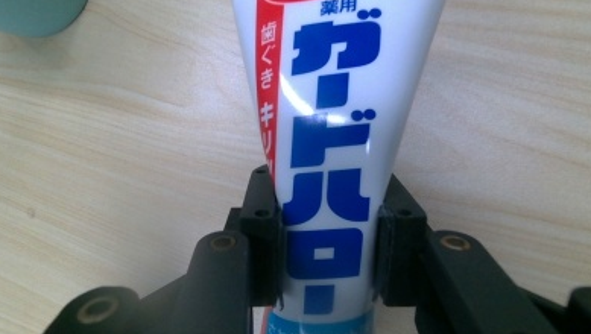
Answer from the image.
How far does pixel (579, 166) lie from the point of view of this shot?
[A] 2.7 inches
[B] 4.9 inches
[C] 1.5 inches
B
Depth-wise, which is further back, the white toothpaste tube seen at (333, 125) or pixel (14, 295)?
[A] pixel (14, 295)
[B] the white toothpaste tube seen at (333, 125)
A
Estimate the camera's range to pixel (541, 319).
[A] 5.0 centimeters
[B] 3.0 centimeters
A
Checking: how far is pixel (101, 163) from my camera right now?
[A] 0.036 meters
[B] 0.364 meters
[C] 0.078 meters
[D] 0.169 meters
D
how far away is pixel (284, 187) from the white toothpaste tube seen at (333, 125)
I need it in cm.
1.9 centimeters
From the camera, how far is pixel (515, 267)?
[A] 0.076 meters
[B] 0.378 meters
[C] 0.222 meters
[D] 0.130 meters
D
